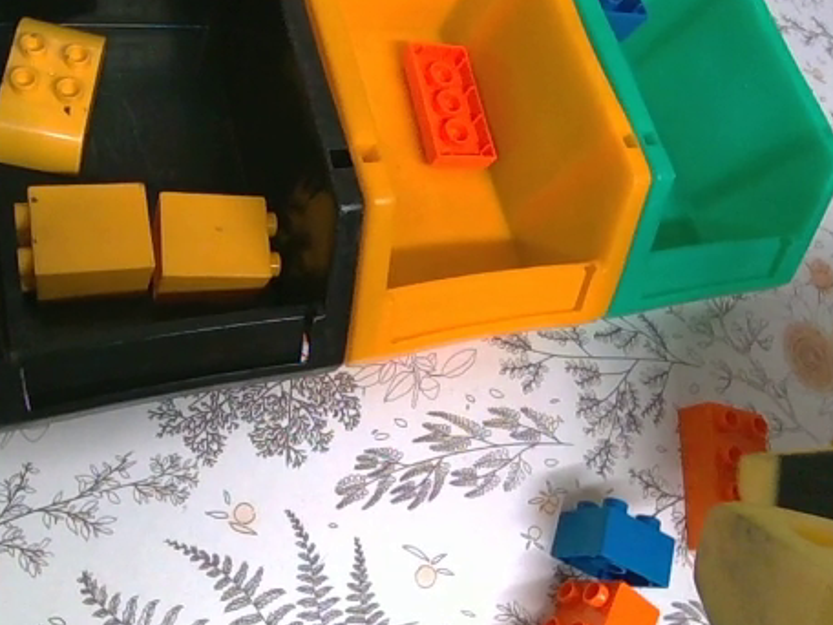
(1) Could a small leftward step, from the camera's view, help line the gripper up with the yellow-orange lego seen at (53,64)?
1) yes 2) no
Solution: 1)
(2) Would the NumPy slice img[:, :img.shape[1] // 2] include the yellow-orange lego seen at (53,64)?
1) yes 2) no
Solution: 1)
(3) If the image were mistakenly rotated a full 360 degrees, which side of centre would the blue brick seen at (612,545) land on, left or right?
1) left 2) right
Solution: 2)
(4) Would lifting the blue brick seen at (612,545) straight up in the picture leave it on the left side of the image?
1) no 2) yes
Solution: 1)
